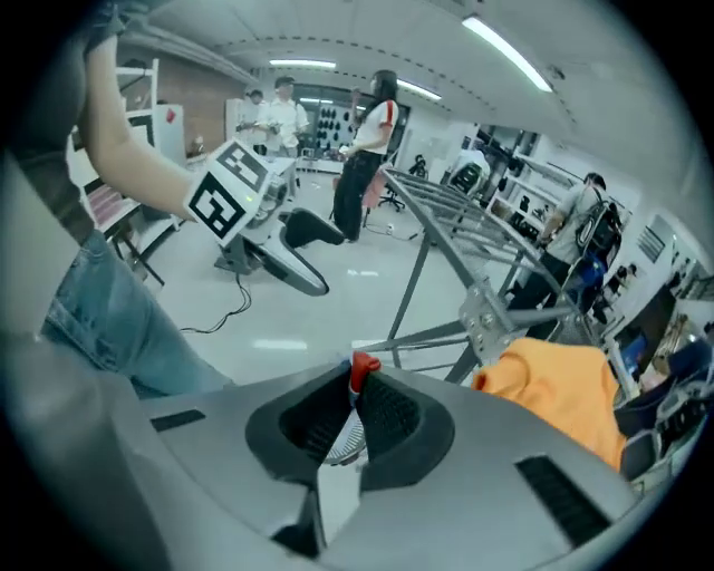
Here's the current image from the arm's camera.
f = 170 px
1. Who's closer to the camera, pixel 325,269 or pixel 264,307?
pixel 264,307
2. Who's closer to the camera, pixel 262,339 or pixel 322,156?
pixel 262,339
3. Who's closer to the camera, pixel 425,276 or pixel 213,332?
pixel 213,332
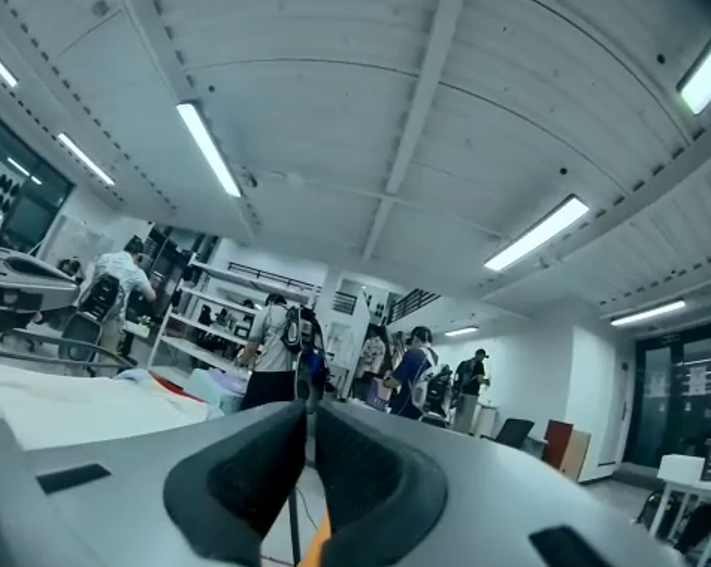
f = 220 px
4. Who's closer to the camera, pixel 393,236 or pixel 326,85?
pixel 326,85
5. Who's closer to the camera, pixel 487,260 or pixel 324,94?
pixel 324,94
